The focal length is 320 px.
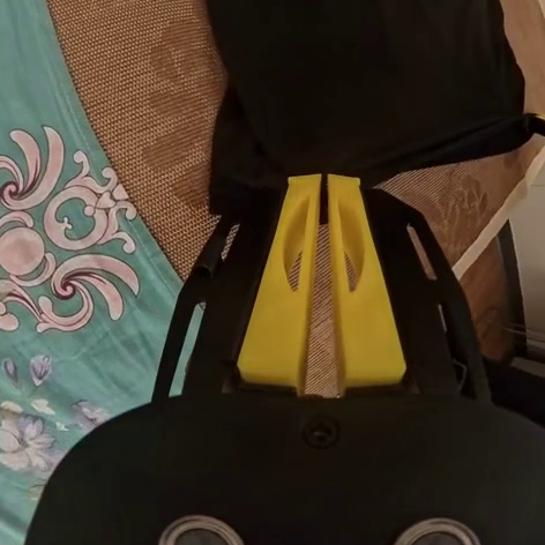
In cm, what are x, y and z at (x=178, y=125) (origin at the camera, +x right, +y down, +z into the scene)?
(-6.1, -8.7, 18.4)

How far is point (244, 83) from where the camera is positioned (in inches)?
7.42

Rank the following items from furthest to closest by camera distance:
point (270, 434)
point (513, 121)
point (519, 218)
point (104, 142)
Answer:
point (519, 218) → point (513, 121) → point (104, 142) → point (270, 434)

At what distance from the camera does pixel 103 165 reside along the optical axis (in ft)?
0.561

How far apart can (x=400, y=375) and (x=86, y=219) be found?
0.587 ft

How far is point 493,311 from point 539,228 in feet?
1.777

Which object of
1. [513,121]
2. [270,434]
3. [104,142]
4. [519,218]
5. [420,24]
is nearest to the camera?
[270,434]

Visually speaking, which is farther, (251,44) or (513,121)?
(513,121)

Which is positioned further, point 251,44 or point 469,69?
point 469,69

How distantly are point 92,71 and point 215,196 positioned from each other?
0.110m

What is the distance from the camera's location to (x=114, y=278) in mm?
187

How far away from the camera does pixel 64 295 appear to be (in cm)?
17.5

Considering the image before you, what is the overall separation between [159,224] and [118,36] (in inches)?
4.74

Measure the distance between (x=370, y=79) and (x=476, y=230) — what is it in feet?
0.777

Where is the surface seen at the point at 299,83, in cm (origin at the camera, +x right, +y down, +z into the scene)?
(1.6, -13.3, 20.4)

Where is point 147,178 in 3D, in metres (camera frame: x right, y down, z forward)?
(-0.077, -0.052, 0.185)

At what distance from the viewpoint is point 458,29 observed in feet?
0.841

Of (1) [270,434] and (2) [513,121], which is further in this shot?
(2) [513,121]

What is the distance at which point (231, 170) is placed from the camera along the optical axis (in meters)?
0.200

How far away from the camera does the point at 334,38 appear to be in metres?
0.203

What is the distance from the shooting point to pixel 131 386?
20.0 cm

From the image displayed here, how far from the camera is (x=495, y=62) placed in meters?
0.297

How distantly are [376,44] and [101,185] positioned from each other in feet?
0.799
